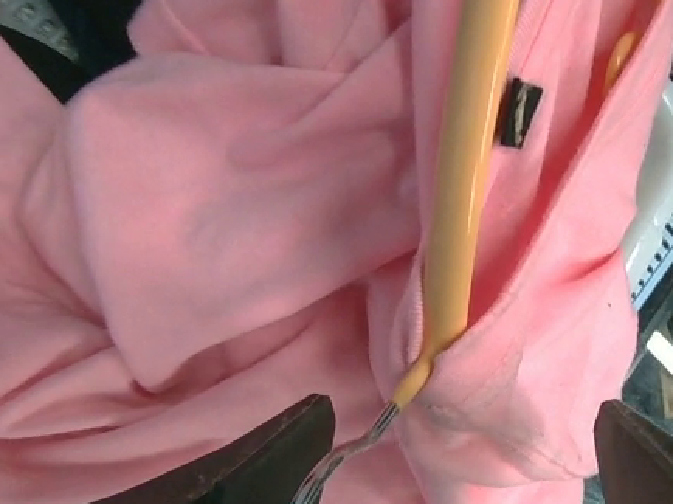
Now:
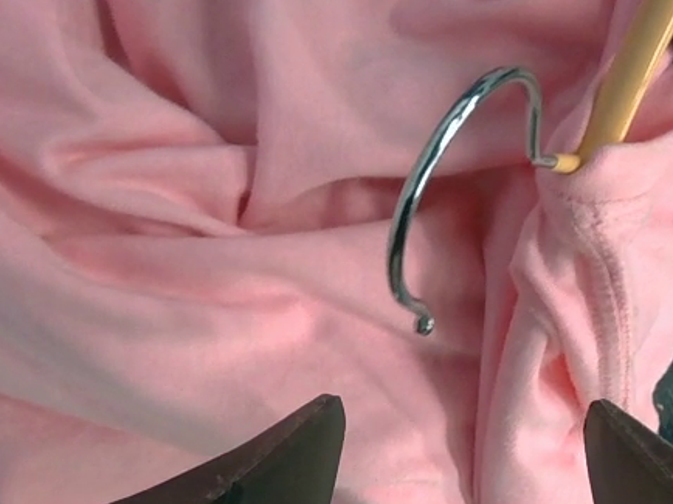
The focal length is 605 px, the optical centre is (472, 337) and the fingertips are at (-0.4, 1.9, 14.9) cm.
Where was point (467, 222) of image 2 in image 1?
[355, 325]
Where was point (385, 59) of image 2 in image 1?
[224, 211]
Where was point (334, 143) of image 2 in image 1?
[187, 322]
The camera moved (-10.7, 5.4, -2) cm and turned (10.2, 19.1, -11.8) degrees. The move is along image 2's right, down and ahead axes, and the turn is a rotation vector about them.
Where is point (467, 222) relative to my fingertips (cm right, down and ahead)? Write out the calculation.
Match in image 1: (355, 325)
Lens distortion: small
Without the rotation = (355, 325) rotated by (-10.2, -19.1, 11.8) degrees = (115, 389)
Disparity in x = 115 − 467 = -352 px
Pixels from centre = 115 − 472 = -357 px
Depth = (focal length × move right − pixels from centre × move ahead) / disparity = (605 × (-10.7) − (-357) × (-2)) / (-352) = (-6473.5 − 714) / (-352) = -7187.5 / (-352) = 20.4 cm
Right of the camera = (x − centre x) × depth / focal length = (467 − 472) × 20.4 / 605 = -0.2 cm
Down from the camera = (y − centre y) × depth / focal length = (222 − 337) × 20.4 / 605 = -3.9 cm
Offset = (right, down, depth) − fingertips = (-0.2, -3.9, 20.4) − (-0.4, 1.9, 14.9) = (0.2, -5.8, 5.5) cm
If I closed now, would that point be between the fingertips? no
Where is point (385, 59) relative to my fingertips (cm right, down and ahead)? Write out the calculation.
Match in image 1: (224, 211)
Lens distortion: small
Without the rotation = (224, 211) rotated by (-10.2, -19.1, 11.8) degrees = (-17, 226)
Disparity in x = -17 − 385 = -402 px
Pixels from centre = -17 − 472 = -489 px
Depth = (focal length × move right − pixels from centre × move ahead) / disparity = (605 × (-10.7) − (-489) × (-2)) / (-402) = (-6473.5 − 978) / (-402) = -7451.5 / (-402) = 18.5 cm
Right of the camera = (x − centre x) × depth / focal length = (385 − 472) × 18.5 / 605 = -2.7 cm
Down from the camera = (y − centre y) × depth / focal length = (59 − 337) × 18.5 / 605 = -8.5 cm
Offset = (right, down, depth) − fingertips = (-2.7, -8.5, 18.5) − (-0.4, 1.9, 14.9) = (-2.3, -10.4, 3.6) cm
If I closed now, would that point be between the fingertips? no
